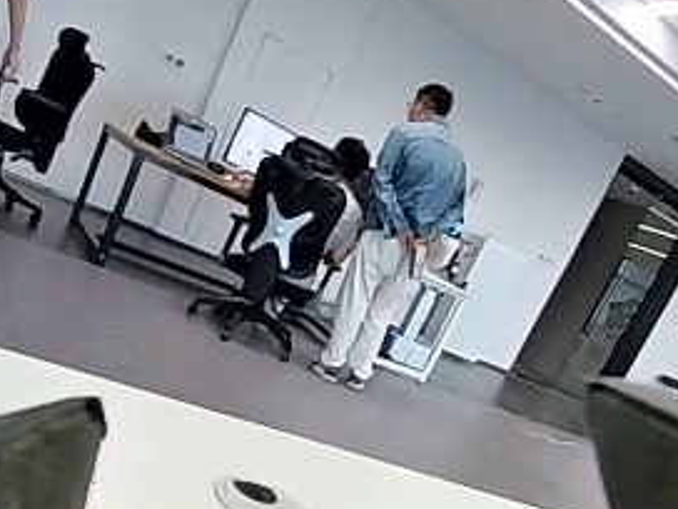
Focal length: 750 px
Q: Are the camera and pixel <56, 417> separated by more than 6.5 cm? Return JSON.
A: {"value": true}
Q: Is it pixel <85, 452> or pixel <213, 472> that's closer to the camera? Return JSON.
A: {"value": "pixel <85, 452>"}
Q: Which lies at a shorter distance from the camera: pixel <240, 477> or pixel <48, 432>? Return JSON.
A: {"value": "pixel <48, 432>"}
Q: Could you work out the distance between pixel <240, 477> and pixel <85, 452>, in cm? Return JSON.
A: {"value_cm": 40.9}
